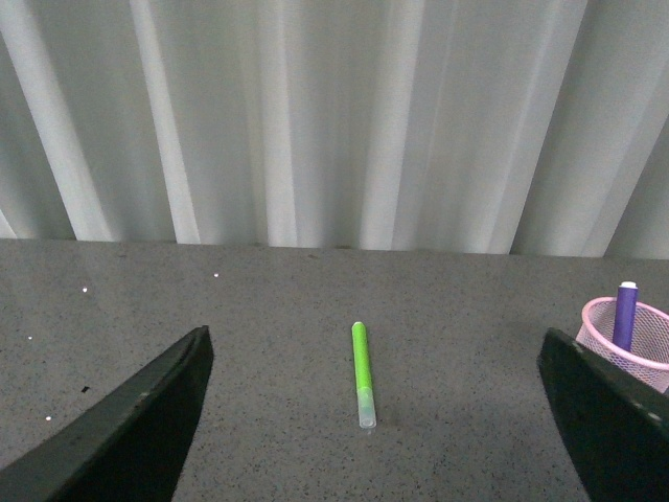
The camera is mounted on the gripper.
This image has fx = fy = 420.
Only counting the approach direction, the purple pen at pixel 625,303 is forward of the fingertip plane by 9 in.
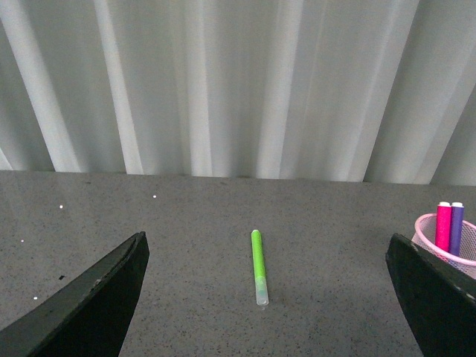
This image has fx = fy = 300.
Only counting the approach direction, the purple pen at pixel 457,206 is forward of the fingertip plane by 10 in.
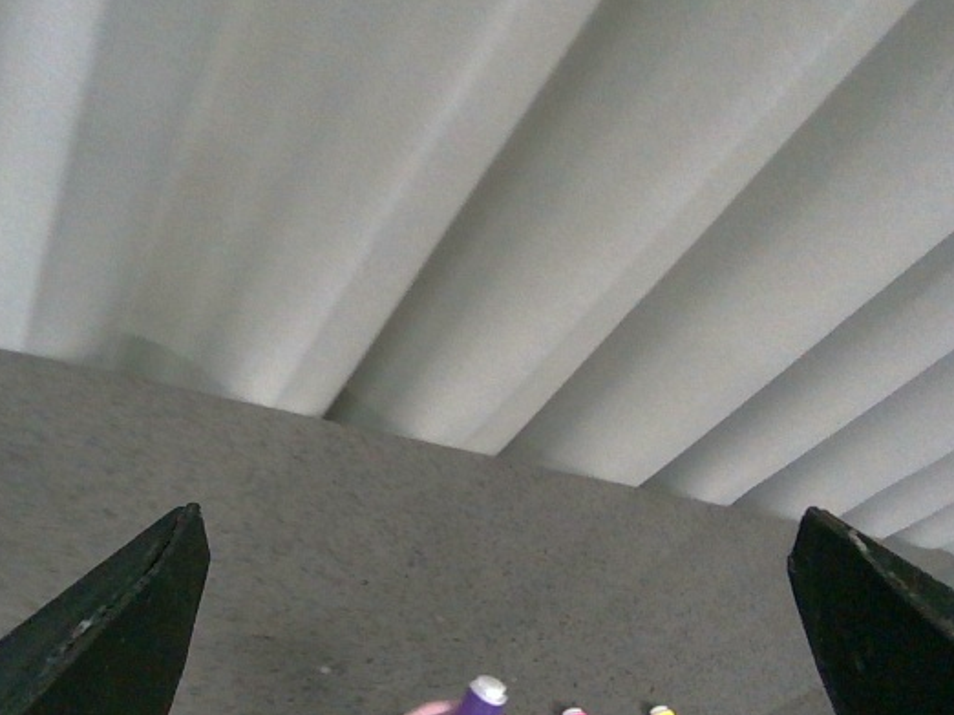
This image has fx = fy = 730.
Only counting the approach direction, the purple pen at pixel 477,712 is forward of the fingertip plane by 4 in.
